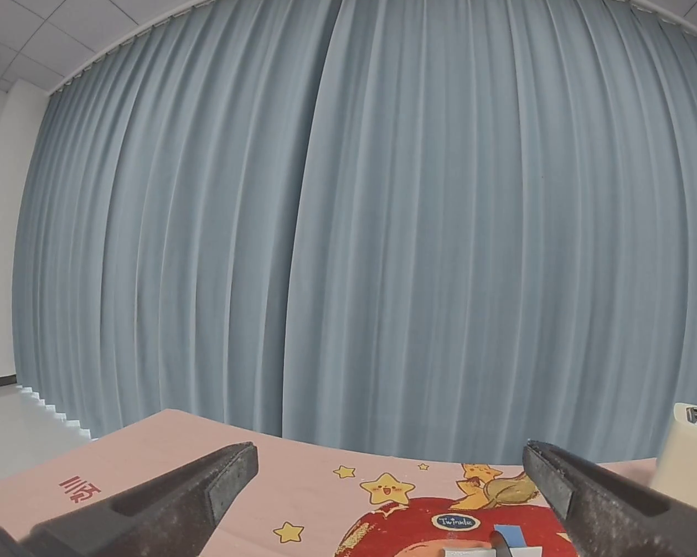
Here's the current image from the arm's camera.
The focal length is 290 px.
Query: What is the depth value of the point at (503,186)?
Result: The point at (503,186) is at a depth of 0.935 meters.
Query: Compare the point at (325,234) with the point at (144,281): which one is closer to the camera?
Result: Between the point at (325,234) and the point at (144,281), the lens is nearest to the point at (325,234).
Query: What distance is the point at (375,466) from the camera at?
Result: The point at (375,466) has a depth from the camera of 0.445 meters.
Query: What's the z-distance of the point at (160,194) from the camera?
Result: Looking through the camera, the point at (160,194) is about 1.292 meters away.
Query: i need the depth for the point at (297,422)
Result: In this image, the depth of the point at (297,422) is roughly 1.009 meters.
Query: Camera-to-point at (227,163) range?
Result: The camera sees the point at (227,163) at a depth of 1.204 meters.
